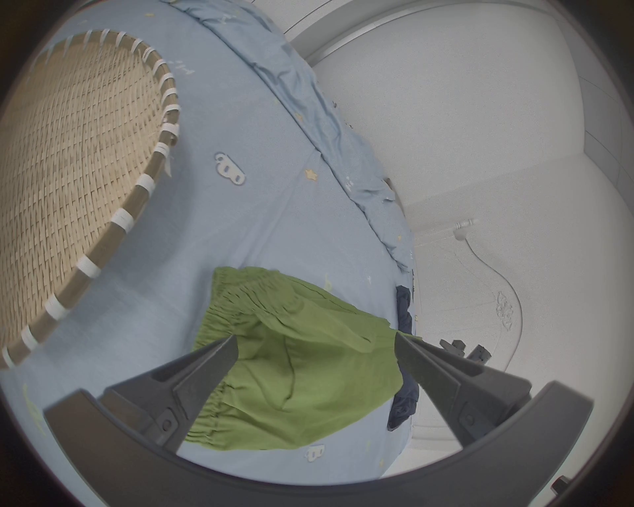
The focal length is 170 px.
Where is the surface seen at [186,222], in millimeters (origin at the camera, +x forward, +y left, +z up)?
(143, 129, 32)

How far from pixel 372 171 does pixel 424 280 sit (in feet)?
2.824

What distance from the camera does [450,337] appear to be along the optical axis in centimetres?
75.2

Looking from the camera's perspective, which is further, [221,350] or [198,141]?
[198,141]

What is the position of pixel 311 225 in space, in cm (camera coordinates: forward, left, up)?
(31.2, 0.9, 5.3)

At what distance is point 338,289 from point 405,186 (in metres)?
1.595

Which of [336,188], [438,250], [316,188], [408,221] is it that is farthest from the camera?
[408,221]

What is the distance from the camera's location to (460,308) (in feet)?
2.631

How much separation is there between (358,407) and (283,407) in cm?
15.5

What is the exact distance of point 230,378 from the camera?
0.109 meters

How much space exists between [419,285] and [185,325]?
126.3 centimetres

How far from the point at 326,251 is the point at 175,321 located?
26.4 cm

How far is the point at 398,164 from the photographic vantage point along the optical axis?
1333 millimetres

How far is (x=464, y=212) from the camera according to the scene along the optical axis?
1149mm

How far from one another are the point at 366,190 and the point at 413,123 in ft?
3.719

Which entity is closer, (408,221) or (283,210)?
(283,210)

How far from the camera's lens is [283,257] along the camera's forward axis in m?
0.239

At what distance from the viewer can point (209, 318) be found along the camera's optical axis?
0.118m

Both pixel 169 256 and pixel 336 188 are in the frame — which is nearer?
pixel 169 256

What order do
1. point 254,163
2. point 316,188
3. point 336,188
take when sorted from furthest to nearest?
point 336,188 → point 316,188 → point 254,163

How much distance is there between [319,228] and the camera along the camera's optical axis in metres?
0.330

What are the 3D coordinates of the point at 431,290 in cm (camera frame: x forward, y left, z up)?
(98.8, -75.7, -24.0)

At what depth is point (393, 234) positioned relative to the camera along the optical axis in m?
0.676
